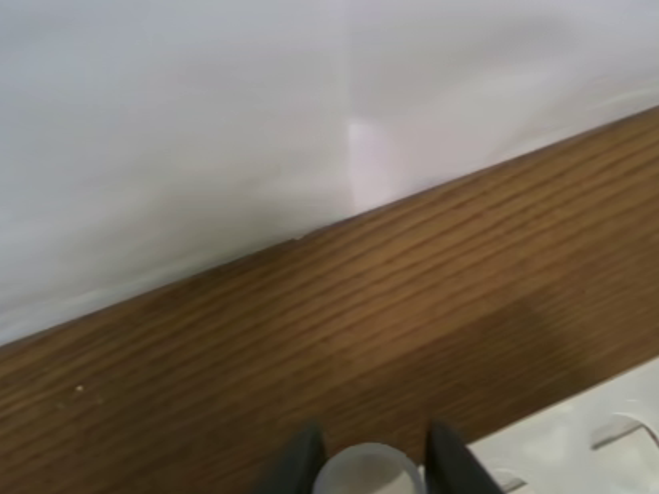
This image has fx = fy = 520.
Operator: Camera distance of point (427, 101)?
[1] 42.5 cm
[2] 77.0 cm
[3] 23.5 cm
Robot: 3
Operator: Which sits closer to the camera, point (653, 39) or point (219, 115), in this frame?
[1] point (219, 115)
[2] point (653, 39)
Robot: 1
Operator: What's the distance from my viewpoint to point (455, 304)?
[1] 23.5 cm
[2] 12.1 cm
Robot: 1
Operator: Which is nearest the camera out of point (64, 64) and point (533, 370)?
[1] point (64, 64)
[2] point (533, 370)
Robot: 1
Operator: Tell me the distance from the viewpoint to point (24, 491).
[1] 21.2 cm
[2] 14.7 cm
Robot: 1
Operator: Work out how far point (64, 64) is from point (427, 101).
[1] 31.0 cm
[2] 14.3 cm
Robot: 2
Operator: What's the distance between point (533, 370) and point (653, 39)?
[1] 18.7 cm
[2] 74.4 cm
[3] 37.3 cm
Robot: 1
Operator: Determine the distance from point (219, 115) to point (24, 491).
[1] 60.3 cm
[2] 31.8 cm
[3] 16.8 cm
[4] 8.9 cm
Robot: 3
